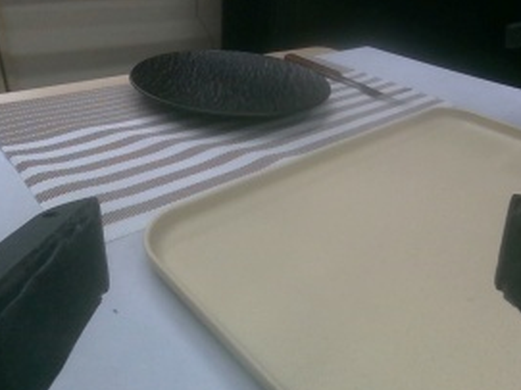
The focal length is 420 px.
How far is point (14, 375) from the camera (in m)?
0.06
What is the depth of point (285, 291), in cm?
21.5
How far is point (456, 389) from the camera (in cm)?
17.5
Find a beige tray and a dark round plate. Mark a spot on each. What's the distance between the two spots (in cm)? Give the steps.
Beige tray: pixel (329, 260), depth ≈ 23.8 cm
Dark round plate: pixel (227, 83), depth ≈ 47.0 cm
Gap in the image plane ≈ 17.5 cm
Depth gap = 47.0 - 23.8 = 23.2 cm
Distance = sqrt(gap in the image plane^2 + depth gap^2) = sqrt(17.5^2 + 23.2^2) = 29.1 cm
